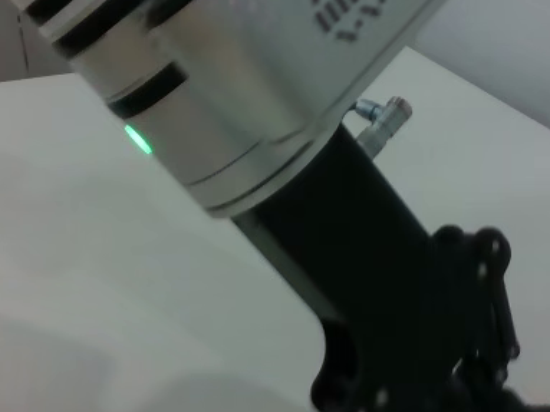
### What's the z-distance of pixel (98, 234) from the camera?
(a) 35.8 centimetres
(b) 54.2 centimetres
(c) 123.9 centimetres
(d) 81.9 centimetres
b

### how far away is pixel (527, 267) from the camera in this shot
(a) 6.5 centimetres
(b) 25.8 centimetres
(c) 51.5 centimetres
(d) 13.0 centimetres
c

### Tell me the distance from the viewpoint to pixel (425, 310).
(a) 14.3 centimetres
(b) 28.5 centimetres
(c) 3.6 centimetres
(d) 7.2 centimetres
b

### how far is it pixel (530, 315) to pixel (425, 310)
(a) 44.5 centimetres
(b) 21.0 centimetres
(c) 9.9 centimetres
b

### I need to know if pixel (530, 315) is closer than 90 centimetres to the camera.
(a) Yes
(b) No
a

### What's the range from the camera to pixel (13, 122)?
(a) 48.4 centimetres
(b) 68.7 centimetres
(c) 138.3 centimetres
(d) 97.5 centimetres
b

